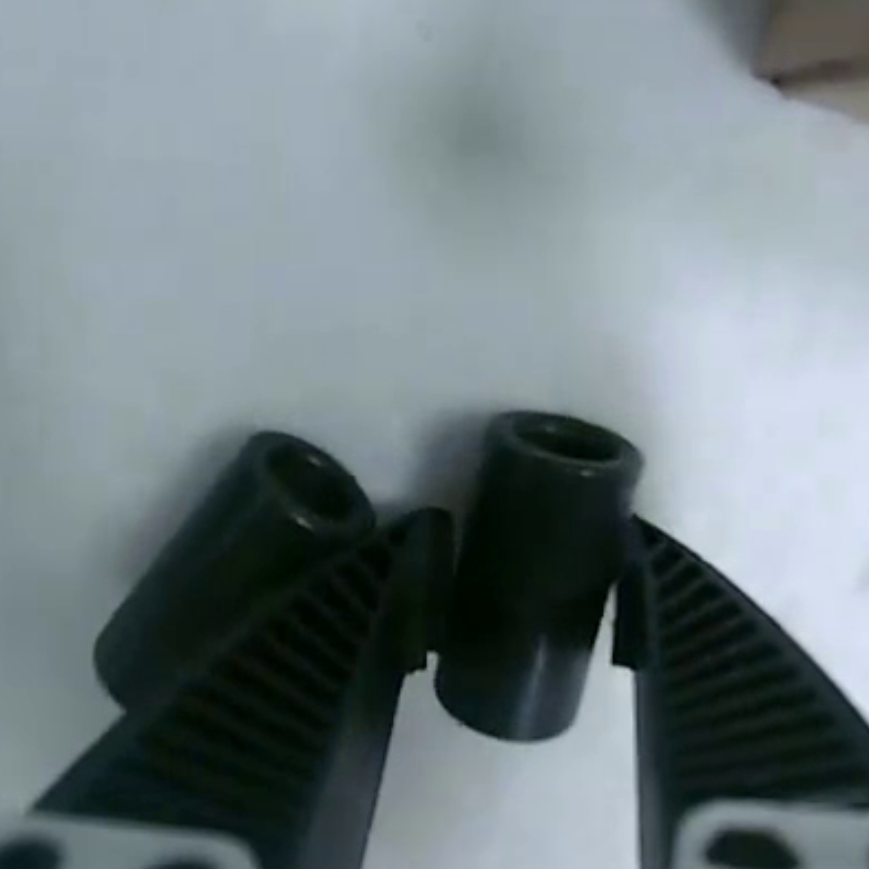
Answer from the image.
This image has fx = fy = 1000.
The real width of the black sleeve is roughly 1.7 centimeters.
The distance between the camera and the black sleeve comes out to 10.4 centimeters.
Physically, the black sleeve is about 3.7 centimeters in length.
